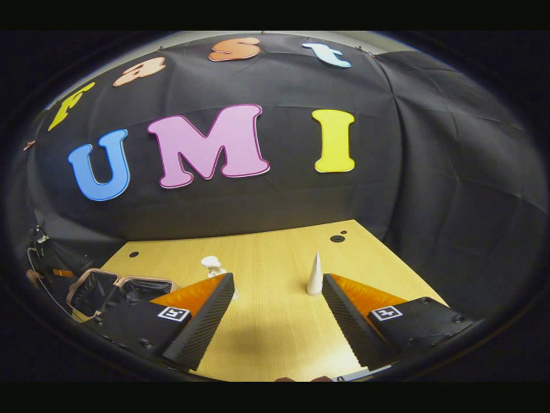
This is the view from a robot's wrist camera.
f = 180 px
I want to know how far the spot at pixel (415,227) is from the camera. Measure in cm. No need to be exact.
62 cm

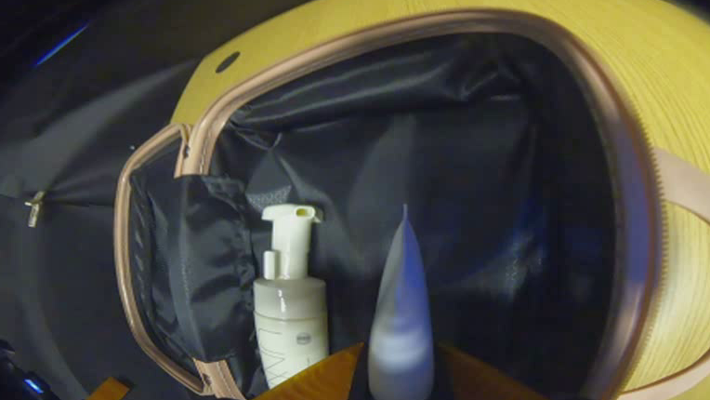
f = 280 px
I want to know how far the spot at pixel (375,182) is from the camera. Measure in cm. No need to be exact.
19 cm

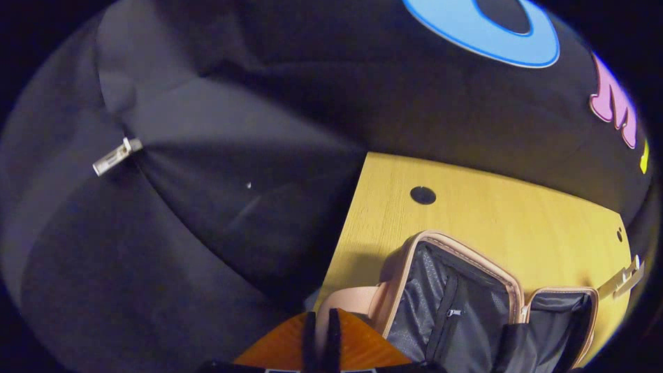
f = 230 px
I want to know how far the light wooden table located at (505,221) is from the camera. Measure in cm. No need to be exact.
35 cm

